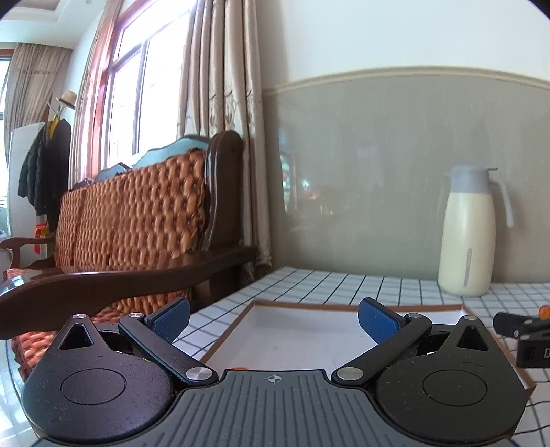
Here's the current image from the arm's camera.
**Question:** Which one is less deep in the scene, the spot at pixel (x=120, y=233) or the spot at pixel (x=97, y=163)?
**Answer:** the spot at pixel (x=120, y=233)

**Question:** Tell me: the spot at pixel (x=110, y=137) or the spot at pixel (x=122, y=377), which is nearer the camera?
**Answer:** the spot at pixel (x=122, y=377)

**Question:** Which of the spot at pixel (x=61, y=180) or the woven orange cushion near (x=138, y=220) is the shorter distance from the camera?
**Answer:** the woven orange cushion near (x=138, y=220)

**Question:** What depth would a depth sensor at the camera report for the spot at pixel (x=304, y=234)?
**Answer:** 74.8 centimeters

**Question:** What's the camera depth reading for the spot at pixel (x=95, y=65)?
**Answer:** 130.7 centimeters

